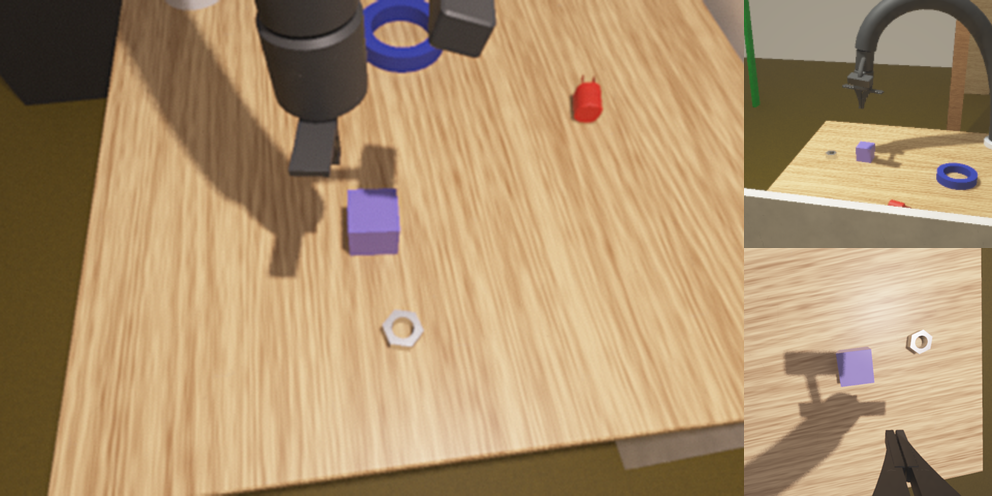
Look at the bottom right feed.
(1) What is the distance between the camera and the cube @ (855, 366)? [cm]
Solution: 20.8 cm
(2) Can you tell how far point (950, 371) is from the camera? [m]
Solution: 0.276 m
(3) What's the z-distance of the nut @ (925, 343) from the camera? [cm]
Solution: 25.0 cm
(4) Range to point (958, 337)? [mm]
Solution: 263 mm
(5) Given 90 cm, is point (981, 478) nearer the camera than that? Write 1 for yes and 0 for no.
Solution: 0
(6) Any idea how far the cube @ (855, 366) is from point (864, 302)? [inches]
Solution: 4.1 in
